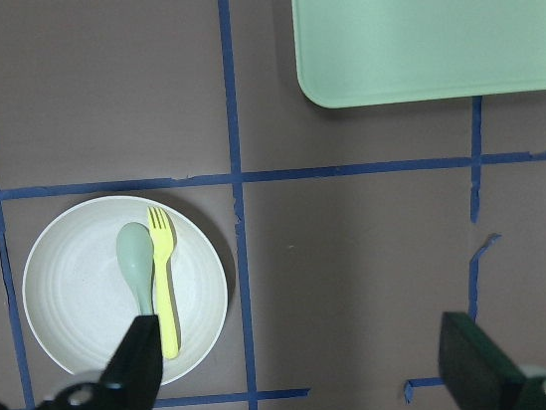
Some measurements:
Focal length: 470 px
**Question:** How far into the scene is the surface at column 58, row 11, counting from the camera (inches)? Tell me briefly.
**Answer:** 16.7in, roughly.

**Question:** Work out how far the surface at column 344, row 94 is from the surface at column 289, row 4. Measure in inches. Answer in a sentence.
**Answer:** My estimate is 3.8in.

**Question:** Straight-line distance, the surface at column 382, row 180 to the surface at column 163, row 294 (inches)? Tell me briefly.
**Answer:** Somewhere around 9.6in.

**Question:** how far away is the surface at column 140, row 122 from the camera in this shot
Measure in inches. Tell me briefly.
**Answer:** 17.6in from the camera.

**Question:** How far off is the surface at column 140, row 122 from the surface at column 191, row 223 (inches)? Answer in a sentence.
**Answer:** I get 4.3in.

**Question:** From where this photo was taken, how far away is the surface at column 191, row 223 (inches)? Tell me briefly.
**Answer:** Depth: 17.5in.

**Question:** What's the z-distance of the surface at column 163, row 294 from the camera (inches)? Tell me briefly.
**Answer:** Estimated at 18.1in.

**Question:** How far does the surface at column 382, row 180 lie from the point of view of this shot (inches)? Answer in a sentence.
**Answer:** That's 18.3in.

